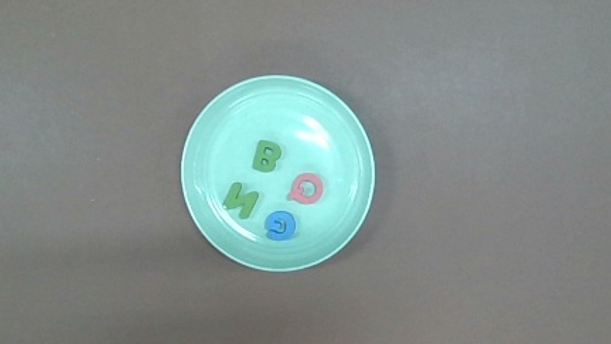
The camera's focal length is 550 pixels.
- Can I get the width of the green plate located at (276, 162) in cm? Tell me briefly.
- In reality, the green plate located at (276, 162) is 19.8 cm wide.
